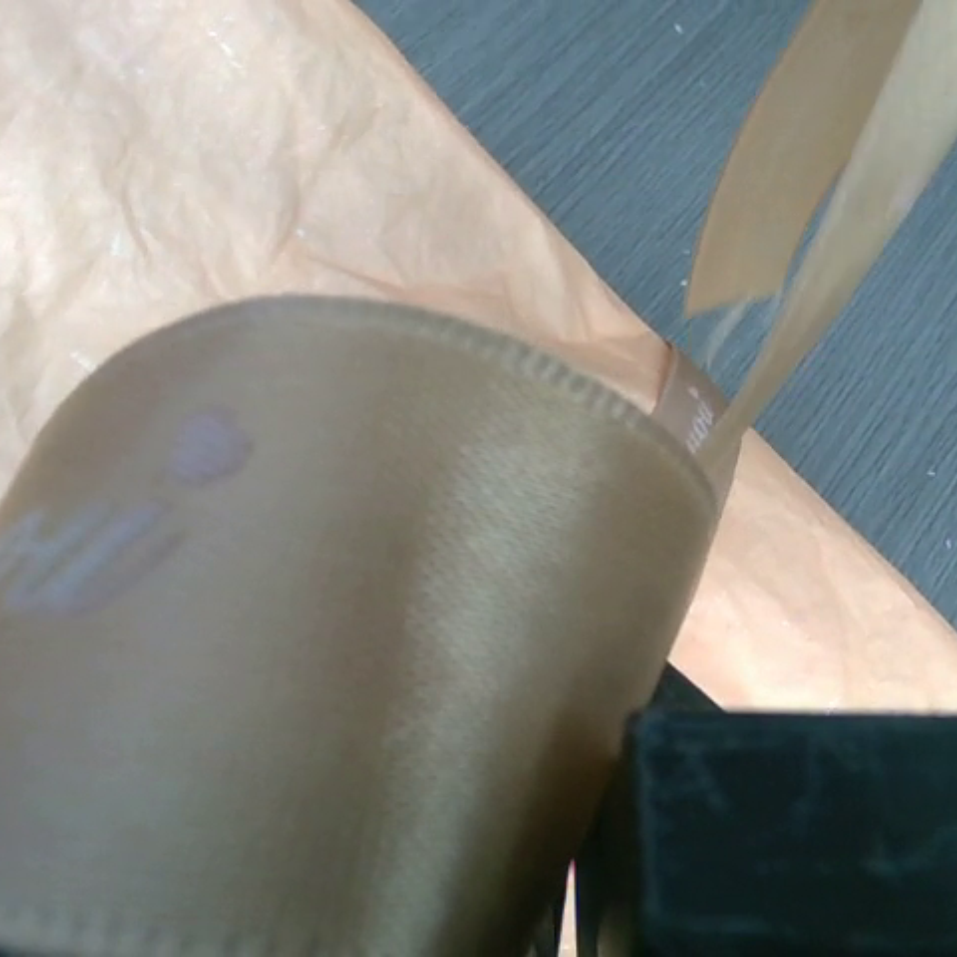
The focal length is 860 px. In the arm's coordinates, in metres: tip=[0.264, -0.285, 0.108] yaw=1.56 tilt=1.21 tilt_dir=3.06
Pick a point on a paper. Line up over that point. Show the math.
Paper: at (42, 170)
Where the gripper would land: (501, 657)
Offset right in the picture ≈ -0.104 m
Offset up in the picture ≈ 0.083 m
Picture right, in the arm's axes = (cos(yaw), sin(yaw)) = (cos(1.56), sin(1.56)) = (0.011, 1.000)
Picture up, in the arm's axes = (-sin(yaw), cos(yaw)) = (-1.000, 0.011)
Move = offset right · picture right + offset up · picture up = -0.104 · (0.011, 1.000) + 0.083 · (-1.000, 0.011) = (-0.084, -0.103) m
Target = tip + move = (0.264, -0.285) + (-0.084, -0.103) = (0.180, -0.388) m
Distance to move = √((-0.084)² + (-0.103)²) = 0.133 m
Lined up before moving (within 0.02 m)? 0.133 ≥ 0.02, so no
